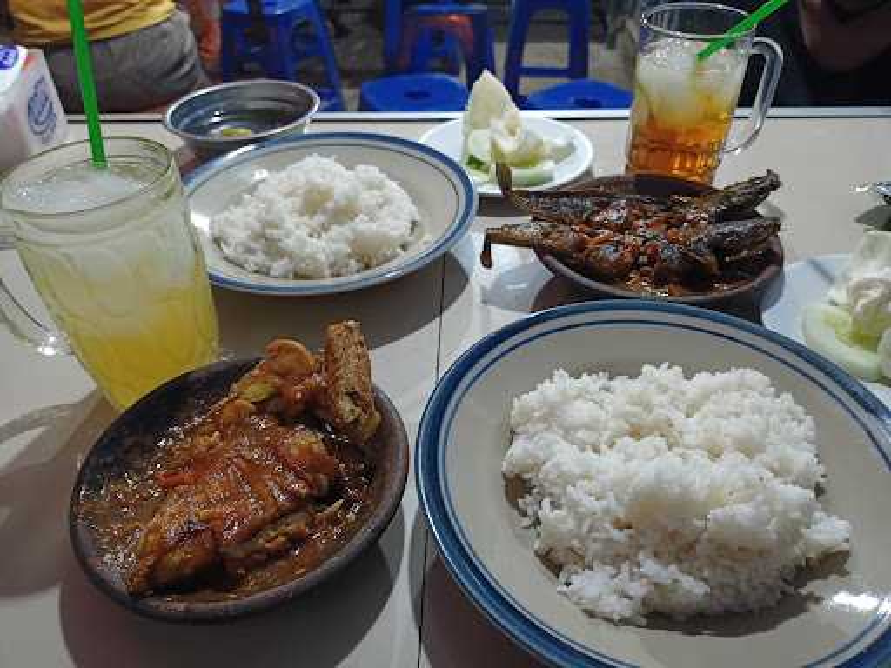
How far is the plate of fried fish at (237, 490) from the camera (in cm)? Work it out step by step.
Edge pixels: (73, 550), (402, 417)
Physical span ≈ 16.4 cm
Apparent span = √((402 - 73)² + (550 - 417)²) = 355 px
Focal length ≈ 660 px
Distance from the camera = focal length · physical span / apparent span = 660 · 16.4 / 355 = 30.5 cm
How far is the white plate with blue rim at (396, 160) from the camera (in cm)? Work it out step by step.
Edge pixels: (198, 238), (472, 183)
Physical span ≈ 22.6 cm
Apparent span = √((472 - 198)² + (238 - 183)²) = 279 px
Distance from the camera = focal length · physical span / apparent span = 660 · 22.6 / 279 = 53.5 cm
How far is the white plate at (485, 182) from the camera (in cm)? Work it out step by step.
Edge pixels: (421, 143), (583, 132)
Physical span ≈ 15.6 cm
Apparent span = √((583 - 421)² + (143 - 132)²) = 162 px
Distance from the camera = focal length · physical span / apparent span = 660 · 15.6 / 162 = 63.6 cm
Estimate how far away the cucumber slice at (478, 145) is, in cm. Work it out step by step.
Edge pixels: (483, 129), (483, 164)
Physical span ≈ 3.2 cm
Apparent span = 164 - 129 = 35 px
Distance from the camera = focal length · physical span / apparent span = 660 · 3.2 / 35 = 60.3 cm
